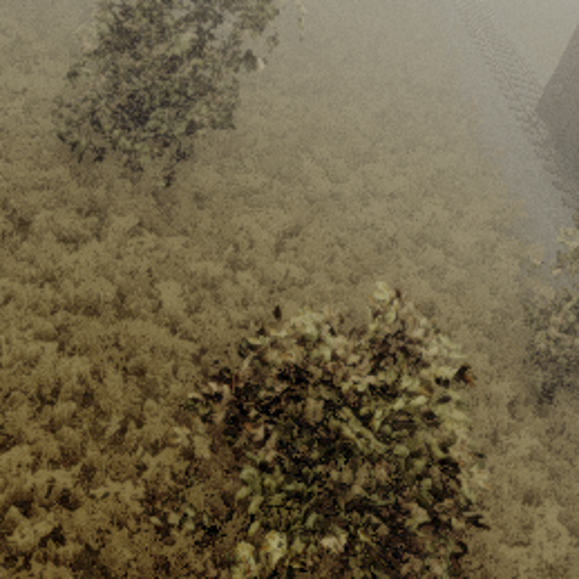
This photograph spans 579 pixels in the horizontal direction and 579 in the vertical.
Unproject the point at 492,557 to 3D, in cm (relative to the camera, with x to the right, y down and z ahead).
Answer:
(261, 338, 979)

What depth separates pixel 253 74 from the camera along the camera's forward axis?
70.3 ft

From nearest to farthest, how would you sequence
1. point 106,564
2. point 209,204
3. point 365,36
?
point 106,564 → point 209,204 → point 365,36

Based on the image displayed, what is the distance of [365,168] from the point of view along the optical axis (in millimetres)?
18173

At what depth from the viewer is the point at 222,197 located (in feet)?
49.2

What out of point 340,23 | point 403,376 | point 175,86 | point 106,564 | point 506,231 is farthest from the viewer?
point 340,23

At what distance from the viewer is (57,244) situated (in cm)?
1186

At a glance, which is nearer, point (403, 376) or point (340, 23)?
point (403, 376)

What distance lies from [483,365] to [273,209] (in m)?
5.43

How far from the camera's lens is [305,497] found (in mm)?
7139

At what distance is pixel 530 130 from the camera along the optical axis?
23.8m

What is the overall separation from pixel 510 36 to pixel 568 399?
27951 mm

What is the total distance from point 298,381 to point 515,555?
173 inches

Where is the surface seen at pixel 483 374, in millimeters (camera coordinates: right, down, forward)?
(3432, 1420, 13046)

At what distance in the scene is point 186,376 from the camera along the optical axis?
440 inches

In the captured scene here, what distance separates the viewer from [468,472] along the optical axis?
8691mm

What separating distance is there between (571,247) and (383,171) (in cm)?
728

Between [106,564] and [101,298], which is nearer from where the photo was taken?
[106,564]

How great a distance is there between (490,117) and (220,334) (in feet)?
54.3

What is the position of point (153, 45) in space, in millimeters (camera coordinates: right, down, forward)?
(-2283, -4101, 11479)

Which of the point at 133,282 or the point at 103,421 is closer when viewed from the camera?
the point at 103,421

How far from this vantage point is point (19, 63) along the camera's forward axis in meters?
17.3
